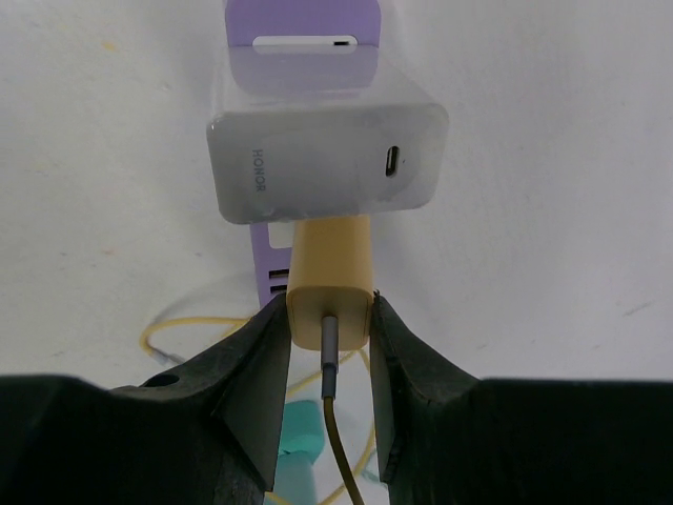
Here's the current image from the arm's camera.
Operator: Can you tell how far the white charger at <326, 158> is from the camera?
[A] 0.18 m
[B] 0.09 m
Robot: [B]
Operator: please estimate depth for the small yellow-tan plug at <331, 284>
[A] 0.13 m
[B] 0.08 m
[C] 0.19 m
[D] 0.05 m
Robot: [A]
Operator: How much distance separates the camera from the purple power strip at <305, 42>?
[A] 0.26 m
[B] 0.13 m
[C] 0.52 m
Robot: [B]
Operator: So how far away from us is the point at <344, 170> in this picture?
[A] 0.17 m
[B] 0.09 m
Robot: [B]
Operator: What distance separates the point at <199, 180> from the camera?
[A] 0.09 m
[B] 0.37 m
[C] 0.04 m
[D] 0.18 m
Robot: [D]
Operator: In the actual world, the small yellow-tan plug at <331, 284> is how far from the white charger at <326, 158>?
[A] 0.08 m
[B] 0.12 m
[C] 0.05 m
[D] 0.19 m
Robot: [C]
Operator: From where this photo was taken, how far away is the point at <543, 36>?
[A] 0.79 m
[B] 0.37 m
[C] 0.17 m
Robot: [C]
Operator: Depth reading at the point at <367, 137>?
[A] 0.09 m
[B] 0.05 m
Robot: [A]
